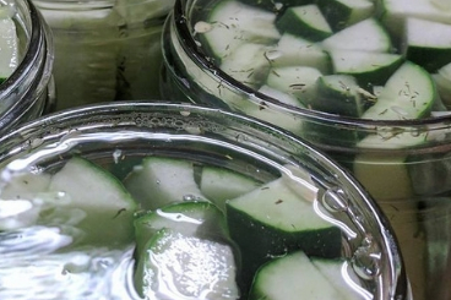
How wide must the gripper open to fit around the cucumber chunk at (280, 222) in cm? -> 2.1 centimeters
